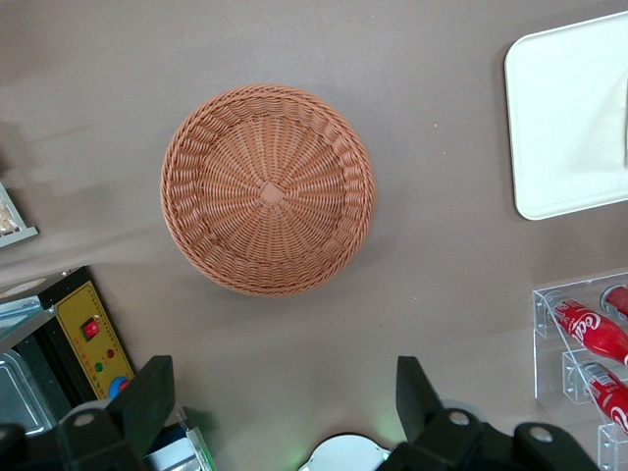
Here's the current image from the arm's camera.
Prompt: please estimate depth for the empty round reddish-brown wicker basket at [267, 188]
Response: Roughly 55.6 centimetres from the viewpoint.

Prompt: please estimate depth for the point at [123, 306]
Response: Roughly 62.0 centimetres from the viewpoint.

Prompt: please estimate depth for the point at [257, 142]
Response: Roughly 53.9 centimetres from the viewpoint.

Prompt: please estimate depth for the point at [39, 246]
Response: Roughly 58.8 centimetres from the viewpoint.

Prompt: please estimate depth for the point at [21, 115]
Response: Roughly 53.5 centimetres from the viewpoint.

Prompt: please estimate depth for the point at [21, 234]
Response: Roughly 55.3 centimetres from the viewpoint.

